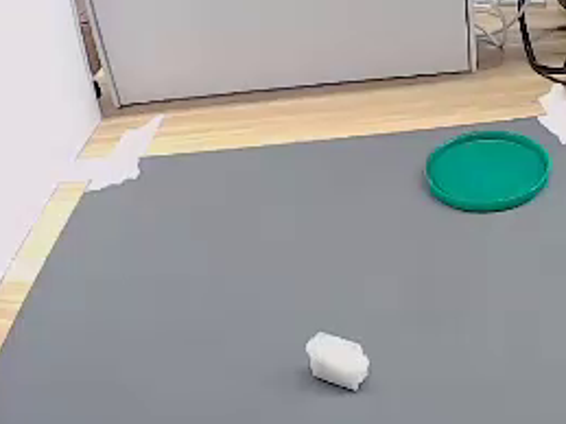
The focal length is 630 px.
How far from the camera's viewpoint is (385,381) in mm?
277

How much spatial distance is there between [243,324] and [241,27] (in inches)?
11.55

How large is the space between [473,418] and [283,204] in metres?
0.212

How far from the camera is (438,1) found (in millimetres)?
482

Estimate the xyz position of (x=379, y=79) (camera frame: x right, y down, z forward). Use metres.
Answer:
(0.084, -0.116, 0.537)

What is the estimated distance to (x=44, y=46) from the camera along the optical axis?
47.0cm

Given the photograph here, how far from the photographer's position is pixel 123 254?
1.302ft

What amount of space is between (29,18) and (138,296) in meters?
0.249

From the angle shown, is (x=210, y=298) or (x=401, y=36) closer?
(x=210, y=298)

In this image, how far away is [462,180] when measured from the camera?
38.8 cm

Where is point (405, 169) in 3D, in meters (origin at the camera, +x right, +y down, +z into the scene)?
(0.082, -0.028, 0.417)

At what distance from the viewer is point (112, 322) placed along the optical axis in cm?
34.3

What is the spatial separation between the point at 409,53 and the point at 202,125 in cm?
18.9

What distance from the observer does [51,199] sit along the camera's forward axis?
47.0 centimetres

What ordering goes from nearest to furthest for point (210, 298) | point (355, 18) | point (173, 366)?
point (173, 366), point (210, 298), point (355, 18)

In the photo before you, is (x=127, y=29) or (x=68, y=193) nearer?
(x=68, y=193)

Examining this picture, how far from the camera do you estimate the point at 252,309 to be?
33.5 cm

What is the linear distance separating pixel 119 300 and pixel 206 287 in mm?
56

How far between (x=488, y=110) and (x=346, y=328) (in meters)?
0.241

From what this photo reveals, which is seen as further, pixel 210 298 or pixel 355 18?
pixel 355 18

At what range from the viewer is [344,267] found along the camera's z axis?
1.148 ft

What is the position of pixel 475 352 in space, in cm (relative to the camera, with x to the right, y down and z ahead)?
(9.1, 7.1, 27.6)

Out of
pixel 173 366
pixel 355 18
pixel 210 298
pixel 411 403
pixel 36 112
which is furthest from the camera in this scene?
pixel 355 18
